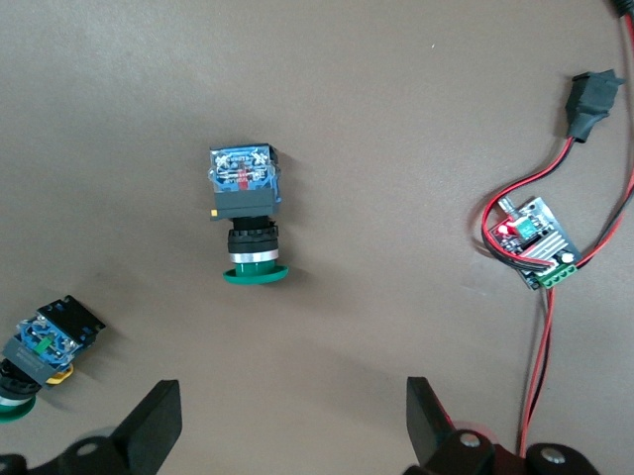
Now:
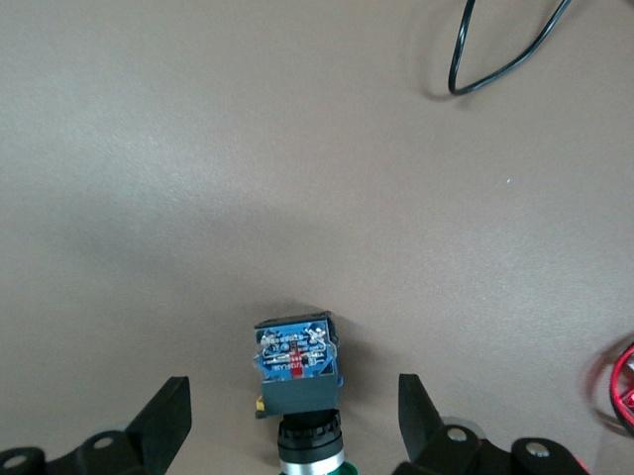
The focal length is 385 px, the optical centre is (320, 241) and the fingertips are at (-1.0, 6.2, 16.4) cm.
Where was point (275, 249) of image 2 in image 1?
[232, 92]
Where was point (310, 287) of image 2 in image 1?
[259, 126]
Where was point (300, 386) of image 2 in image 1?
[245, 196]
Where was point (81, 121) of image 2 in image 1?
out of view
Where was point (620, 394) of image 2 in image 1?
[490, 226]
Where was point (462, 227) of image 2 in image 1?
[389, 84]
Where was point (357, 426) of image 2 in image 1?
[291, 240]
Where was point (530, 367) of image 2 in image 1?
[428, 202]
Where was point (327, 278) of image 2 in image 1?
[274, 119]
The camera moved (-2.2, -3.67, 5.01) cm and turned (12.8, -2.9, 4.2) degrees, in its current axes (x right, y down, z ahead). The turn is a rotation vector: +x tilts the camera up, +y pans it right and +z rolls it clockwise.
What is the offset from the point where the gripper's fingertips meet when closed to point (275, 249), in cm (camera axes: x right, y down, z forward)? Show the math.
Match in image 1: (232, 92)
Lens distortion: small
Corrected for the turn = (232, 92) rotated by (-12.8, 2.9, -4.2) degrees = (250, 191)
Shift in y = 191 − 249 = -58 px
Pixels from centre = 191 − 241 = -50 px
Depth = (focal length × move down − pixels from centre × move ahead) ÷ shift = (385 × (-3.67) − (-50) × 5.01) ÷ (-58) = (-1412.95 − (-250.5)) ÷ (-58) = -1162.45 ÷ (-58) = 20.0 cm
Right of the camera = (x − centre x) × depth ÷ focal length = (275 − 320) × 20.0 ÷ 385 = -2.3 cm
Down from the camera = (y − centre y) × depth ÷ focal length = (249 − 241) × 20.0 ÷ 385 = 0.4 cm
Offset = (right, down, depth) − fingertips = (-2.3, 0.4, 20.0) − (-1.0, 6.2, 16.4) = (-1.3, -5.8, 3.6) cm
Between the fingers? no
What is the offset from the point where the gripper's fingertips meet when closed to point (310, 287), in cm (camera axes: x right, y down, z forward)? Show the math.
Match in image 1: (259, 126)
Lens distortion: small
Corrected for the turn = (259, 126) rotated by (-12.8, 2.9, -4.2) degrees = (276, 219)
Shift in y = 219 − 287 = -68 px
Pixels from centre = 219 − 241 = -22 px
Depth = (focal length × move down − pixels from centre × move ahead) ÷ shift = (385 × (-3.67) − (-22) × 5.01) ÷ (-68) = (-1412.95 − (-110.22)) ÷ (-68) = -1302.73 ÷ (-68) = 19.2 cm
Right of the camera = (x − centre x) × depth ÷ focal length = (310 − 320) × 19.2 ÷ 385 = -0.5 cm
Down from the camera = (y − centre y) × depth ÷ focal length = (287 − 241) × 19.2 ÷ 385 = 2.3 cm
Offset = (right, down, depth) − fingertips = (-0.5, 2.3, 19.2) − (-1.0, 6.2, 16.4) = (0.5, -3.9, 2.8) cm
Between the fingers? no
